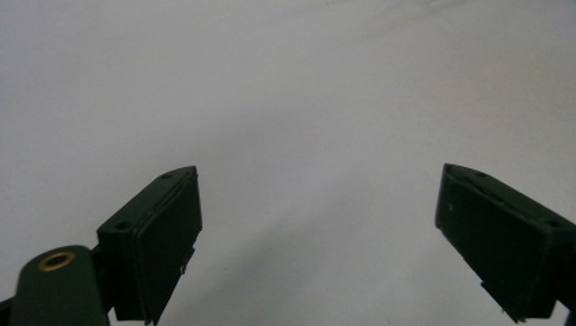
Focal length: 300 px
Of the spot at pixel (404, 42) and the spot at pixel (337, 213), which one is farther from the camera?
the spot at pixel (404, 42)
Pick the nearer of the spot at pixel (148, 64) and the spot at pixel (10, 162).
the spot at pixel (10, 162)
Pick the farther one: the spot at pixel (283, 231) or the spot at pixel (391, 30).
the spot at pixel (391, 30)
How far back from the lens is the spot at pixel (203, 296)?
0.125 m
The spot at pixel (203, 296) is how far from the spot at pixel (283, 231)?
0.045 m
